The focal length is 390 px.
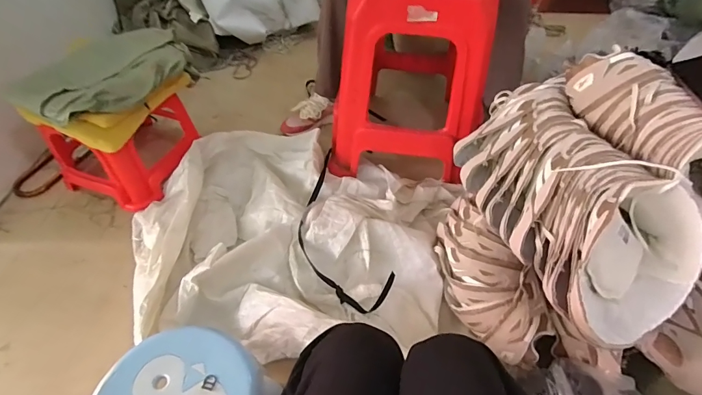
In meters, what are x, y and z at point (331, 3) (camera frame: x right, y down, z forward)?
(-0.048, -0.488, 0.975)

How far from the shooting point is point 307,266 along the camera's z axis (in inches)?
32.93

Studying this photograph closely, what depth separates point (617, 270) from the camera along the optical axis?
0.52 meters

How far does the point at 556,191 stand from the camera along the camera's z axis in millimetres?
610

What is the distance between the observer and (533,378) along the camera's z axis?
2.182 ft

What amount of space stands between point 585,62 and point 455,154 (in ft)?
0.90

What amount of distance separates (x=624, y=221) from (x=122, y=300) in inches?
38.08

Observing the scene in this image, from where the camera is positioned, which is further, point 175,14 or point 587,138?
point 175,14

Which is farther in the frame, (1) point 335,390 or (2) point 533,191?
(2) point 533,191

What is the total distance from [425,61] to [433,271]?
71.8cm

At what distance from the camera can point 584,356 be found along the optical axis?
678 mm

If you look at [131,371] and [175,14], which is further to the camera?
[175,14]

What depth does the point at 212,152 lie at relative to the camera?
3.378 ft

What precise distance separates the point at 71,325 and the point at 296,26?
1.24 m

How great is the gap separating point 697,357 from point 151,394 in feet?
2.48

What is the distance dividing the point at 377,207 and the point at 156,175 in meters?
0.58

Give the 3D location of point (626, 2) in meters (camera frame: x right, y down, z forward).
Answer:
(1.190, -0.840, 1.673)

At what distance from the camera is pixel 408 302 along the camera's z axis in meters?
0.79

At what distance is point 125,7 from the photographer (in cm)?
137.6

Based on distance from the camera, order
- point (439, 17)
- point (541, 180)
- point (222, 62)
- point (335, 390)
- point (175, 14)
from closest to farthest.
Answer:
point (335, 390)
point (541, 180)
point (439, 17)
point (175, 14)
point (222, 62)

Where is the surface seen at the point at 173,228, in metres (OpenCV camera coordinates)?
(-0.385, 0.067, 0.844)

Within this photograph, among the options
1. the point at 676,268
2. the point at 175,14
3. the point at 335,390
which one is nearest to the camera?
the point at 335,390

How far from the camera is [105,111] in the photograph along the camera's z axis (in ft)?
2.67
